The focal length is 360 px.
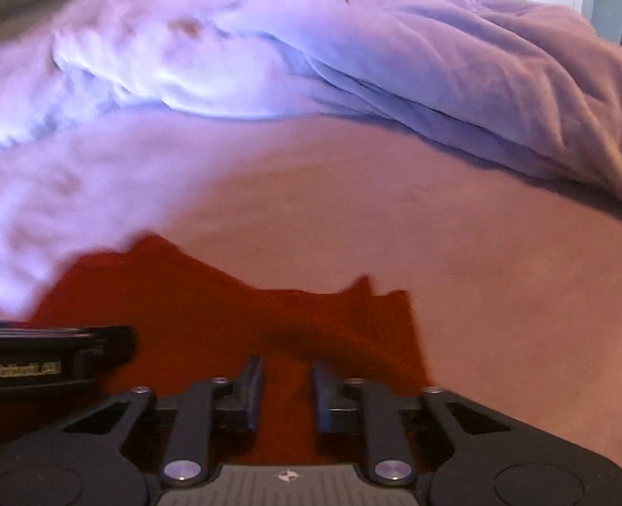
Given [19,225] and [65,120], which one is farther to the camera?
[65,120]

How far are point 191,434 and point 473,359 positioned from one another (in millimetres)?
169

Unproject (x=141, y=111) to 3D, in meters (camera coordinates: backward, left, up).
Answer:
(-0.474, 0.254, 0.222)

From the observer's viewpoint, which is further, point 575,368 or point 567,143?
point 567,143

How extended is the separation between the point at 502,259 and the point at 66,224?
0.38m

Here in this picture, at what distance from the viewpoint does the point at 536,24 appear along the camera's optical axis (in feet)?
0.89

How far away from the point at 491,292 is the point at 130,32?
0.62 m

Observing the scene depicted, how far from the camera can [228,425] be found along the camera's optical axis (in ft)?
0.28

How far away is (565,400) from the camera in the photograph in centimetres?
15.7

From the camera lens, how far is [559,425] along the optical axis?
148mm

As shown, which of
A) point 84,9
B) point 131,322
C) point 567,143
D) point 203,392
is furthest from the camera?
point 84,9

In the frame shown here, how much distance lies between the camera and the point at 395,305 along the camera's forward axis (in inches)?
7.80

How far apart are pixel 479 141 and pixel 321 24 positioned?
218 mm

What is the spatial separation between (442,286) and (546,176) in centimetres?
20.6

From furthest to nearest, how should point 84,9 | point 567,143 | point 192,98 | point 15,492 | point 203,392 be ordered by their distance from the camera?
point 84,9, point 192,98, point 567,143, point 203,392, point 15,492

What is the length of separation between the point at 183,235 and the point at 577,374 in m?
0.30

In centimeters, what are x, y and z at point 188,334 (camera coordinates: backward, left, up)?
(-15.3, 5.5, -3.6)

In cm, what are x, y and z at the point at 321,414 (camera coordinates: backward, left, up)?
(-8.9, -0.3, -4.3)

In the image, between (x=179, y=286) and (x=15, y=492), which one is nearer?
(x=15, y=492)

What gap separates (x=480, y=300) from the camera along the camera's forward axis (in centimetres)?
21.2

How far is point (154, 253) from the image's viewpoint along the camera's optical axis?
19.7 centimetres

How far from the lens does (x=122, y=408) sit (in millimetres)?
75

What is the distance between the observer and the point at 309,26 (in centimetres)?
36.0
